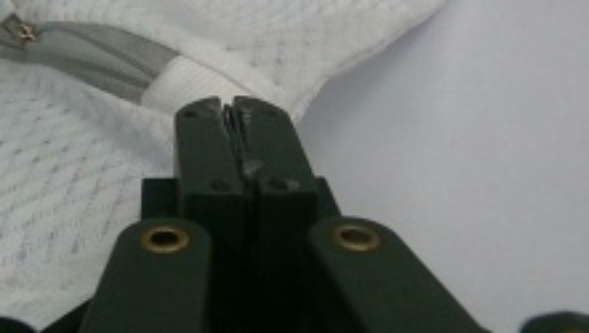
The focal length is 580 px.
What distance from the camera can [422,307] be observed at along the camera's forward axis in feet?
0.213

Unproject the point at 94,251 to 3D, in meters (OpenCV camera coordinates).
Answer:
(-0.049, 0.021, 0.137)

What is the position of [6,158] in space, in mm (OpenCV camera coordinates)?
(-84, -2, 158)

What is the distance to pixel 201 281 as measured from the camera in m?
0.066

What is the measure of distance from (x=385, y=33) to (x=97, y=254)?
14.5cm

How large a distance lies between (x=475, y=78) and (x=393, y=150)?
0.183ft

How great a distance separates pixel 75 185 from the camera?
15.3cm

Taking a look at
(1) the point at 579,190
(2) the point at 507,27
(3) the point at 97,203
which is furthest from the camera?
(2) the point at 507,27

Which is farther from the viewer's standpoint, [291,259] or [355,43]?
[355,43]

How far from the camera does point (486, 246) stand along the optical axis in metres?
0.189

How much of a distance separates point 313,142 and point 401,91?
4.5 centimetres

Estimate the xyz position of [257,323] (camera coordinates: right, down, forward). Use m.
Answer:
(-0.006, 0.022, 0.084)

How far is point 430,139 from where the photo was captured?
0.700 ft

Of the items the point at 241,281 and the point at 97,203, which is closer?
the point at 241,281

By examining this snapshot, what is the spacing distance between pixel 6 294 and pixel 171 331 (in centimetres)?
8.9

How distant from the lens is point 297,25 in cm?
22.7

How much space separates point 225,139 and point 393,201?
0.349ft

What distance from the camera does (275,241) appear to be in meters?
0.082

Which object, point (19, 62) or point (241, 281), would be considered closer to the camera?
point (241, 281)

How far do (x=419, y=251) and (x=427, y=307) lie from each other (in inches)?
4.74

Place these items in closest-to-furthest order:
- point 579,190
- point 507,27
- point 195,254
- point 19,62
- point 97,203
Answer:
point 195,254 → point 97,203 → point 19,62 → point 579,190 → point 507,27

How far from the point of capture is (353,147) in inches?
8.07

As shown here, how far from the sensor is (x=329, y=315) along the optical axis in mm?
69
